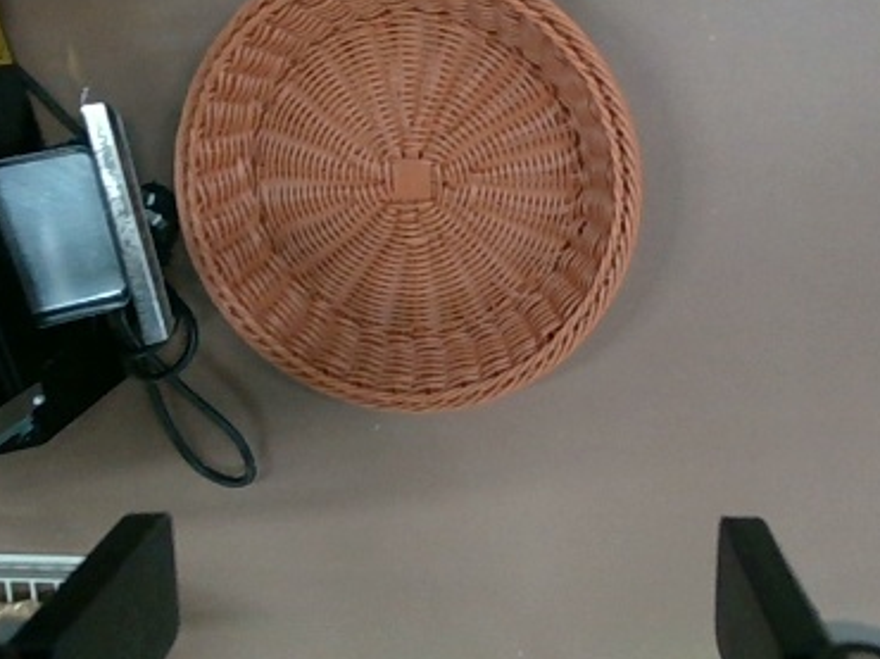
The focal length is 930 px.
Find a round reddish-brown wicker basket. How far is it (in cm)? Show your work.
Location: (412, 174)
Endpoints: (179, 179), (640, 179)
Size in pixels = 640 − 179 = 461 px
Physical size ≈ 28.7 cm
Depth = focal length × physical size / size in pixels = 930 × 28.7 / 461 = 57.9 cm
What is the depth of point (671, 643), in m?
0.701
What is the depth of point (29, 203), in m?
0.583
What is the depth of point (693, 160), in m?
0.614
